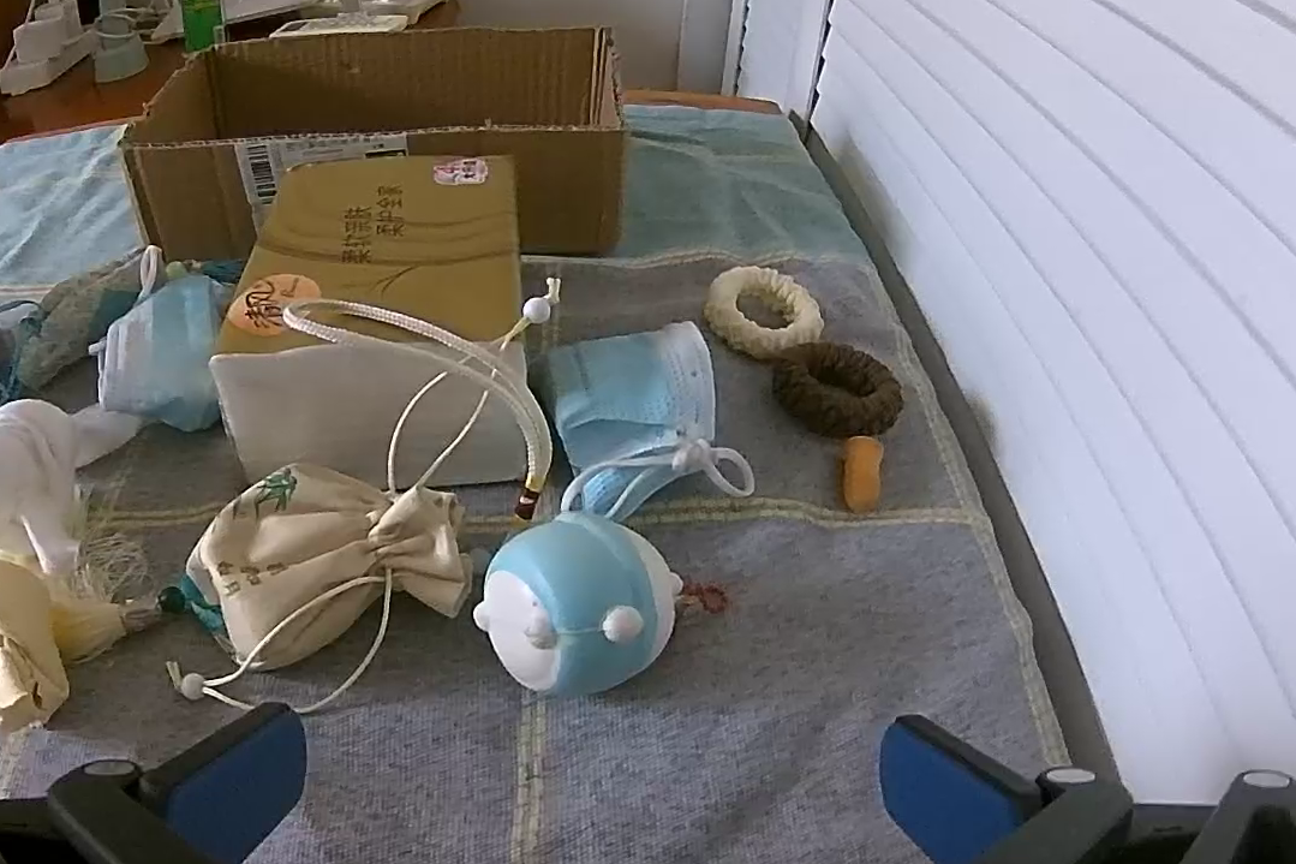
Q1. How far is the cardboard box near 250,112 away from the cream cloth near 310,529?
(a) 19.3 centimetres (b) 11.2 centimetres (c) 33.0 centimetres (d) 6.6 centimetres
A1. c

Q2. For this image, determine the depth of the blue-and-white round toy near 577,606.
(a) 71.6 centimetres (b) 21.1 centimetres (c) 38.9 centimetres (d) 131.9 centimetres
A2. b

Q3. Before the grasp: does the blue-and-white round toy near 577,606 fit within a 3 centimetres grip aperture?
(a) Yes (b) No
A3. b

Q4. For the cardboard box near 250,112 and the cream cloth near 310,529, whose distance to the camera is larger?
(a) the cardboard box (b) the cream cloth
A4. a

